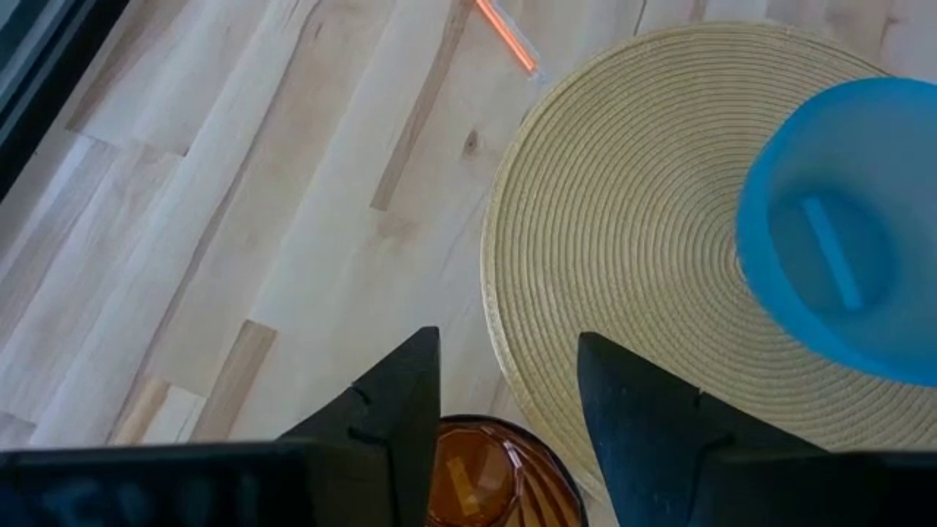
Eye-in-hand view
(1) which one's farther from the fingertips, the amber cup at 476,472 or the blue utensil at 830,252?
Solution: blue utensil
(2) For a robot that picked up the blue utensil at 830,252, which way would it carry it to reach the orange stick at 507,34, left or right in the frame?
Solution: left
(3) Which vertical direction in the frame gets the blue utensil at 830,252 over to the orange stick at 507,34?
Solution: up
(4) Would the fingertips stop short of being level with the orange stick at 507,34 if the gripper moved 57 centimeters the way it points? Yes or no?
Solution: no
